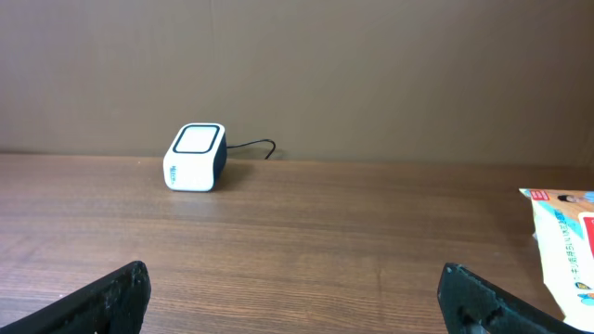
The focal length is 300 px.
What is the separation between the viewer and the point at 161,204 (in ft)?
1.60

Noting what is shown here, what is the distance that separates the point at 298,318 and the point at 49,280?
29.0 centimetres

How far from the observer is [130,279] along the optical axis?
0.08 m

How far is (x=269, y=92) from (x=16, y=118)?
59.2 centimetres

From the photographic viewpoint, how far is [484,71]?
540mm

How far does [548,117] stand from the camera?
55.9 centimetres

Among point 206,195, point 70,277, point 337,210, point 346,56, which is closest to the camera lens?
point 70,277

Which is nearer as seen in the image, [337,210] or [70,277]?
[70,277]

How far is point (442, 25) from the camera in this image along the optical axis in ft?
1.70

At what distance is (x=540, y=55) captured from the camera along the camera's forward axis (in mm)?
520

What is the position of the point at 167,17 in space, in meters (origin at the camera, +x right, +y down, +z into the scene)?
(-0.238, -0.280, 0.562)

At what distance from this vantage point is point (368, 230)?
41.7cm

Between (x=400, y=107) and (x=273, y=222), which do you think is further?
(x=400, y=107)

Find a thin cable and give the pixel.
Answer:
(252, 142)

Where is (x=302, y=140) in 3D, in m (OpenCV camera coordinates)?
(0.016, -0.053, 0.630)

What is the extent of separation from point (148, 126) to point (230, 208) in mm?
325

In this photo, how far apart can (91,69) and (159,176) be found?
276 mm

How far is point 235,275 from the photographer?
1.136 ft
